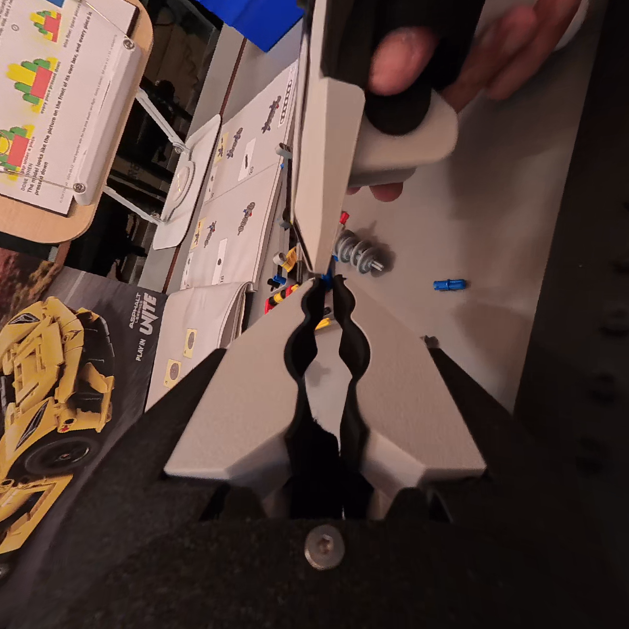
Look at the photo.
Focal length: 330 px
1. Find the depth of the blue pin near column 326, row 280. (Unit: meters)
Somewhere near 0.140m.
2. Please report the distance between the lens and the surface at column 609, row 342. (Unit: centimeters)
10.0cm.
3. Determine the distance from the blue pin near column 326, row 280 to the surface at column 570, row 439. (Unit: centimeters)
I get 10.3cm.
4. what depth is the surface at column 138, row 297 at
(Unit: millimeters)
461mm from the camera.
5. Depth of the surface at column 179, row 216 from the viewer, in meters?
That's 0.545m.
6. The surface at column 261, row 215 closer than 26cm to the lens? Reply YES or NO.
NO.
